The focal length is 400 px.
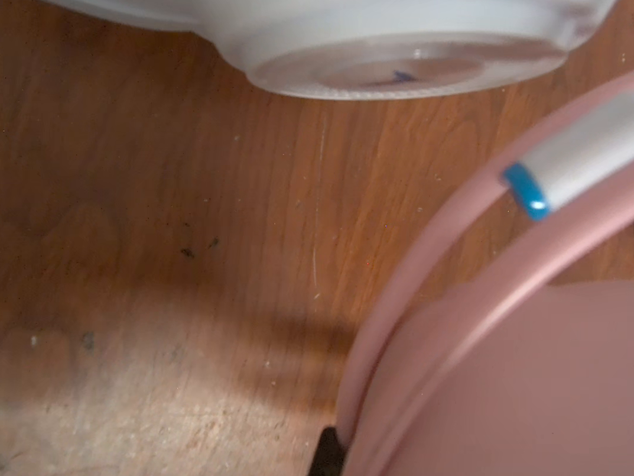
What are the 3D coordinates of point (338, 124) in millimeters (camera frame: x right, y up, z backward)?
(8, 39, -144)

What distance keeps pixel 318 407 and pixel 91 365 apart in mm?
83

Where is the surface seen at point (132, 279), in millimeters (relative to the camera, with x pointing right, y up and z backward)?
(-53, -11, -122)

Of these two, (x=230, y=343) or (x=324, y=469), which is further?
(x=230, y=343)

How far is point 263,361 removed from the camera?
148 millimetres

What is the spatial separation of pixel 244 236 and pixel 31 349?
2.45 inches

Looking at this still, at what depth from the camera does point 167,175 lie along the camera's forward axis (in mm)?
121

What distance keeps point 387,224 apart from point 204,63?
0.09 metres

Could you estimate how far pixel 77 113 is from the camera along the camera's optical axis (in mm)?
108

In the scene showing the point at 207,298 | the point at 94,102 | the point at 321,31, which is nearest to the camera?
the point at 321,31

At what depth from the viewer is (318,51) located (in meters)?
0.07

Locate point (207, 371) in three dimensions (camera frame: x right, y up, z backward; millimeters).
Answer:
(-36, -41, -139)

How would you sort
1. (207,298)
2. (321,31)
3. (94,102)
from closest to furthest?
(321,31) < (94,102) < (207,298)

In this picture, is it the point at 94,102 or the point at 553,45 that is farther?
the point at 94,102

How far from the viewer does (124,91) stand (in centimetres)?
11.2

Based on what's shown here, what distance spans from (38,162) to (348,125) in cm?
9.3

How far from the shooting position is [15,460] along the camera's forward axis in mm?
118

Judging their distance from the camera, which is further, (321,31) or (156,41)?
(156,41)

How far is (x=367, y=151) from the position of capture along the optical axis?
15.3 centimetres

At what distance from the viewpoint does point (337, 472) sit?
77mm

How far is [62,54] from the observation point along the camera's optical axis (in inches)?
4.09

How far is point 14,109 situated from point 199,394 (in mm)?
93
